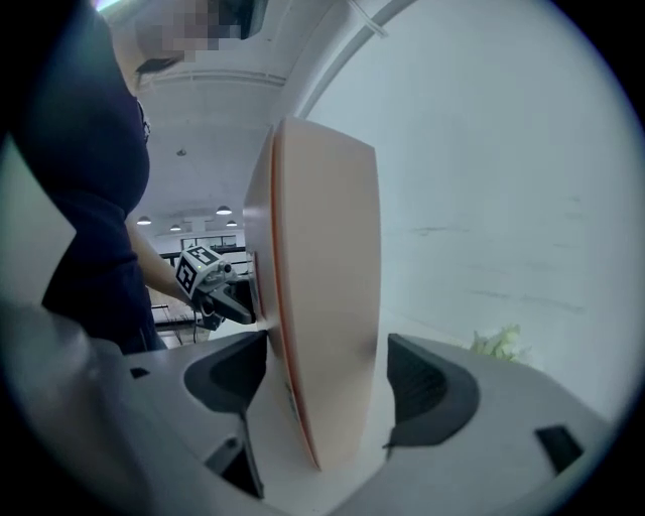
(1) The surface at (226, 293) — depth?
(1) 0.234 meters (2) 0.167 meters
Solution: 1
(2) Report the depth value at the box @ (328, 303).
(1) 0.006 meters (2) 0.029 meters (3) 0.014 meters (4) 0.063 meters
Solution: 4
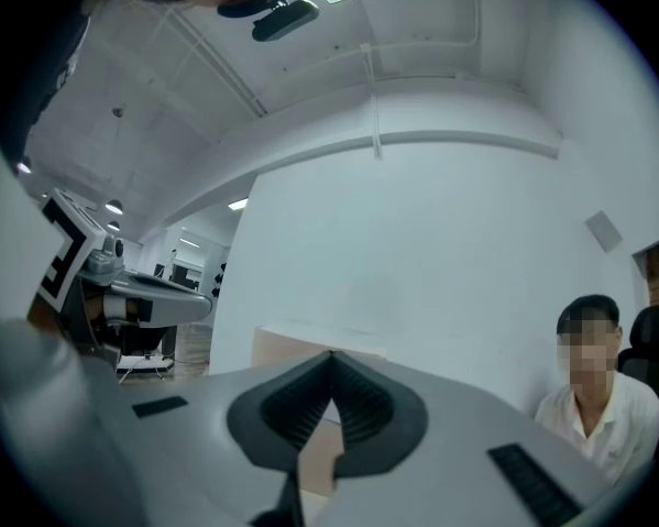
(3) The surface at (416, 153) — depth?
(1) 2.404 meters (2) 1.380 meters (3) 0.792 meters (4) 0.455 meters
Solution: 3
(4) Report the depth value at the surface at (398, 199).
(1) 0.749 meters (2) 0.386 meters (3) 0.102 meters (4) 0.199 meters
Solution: 1
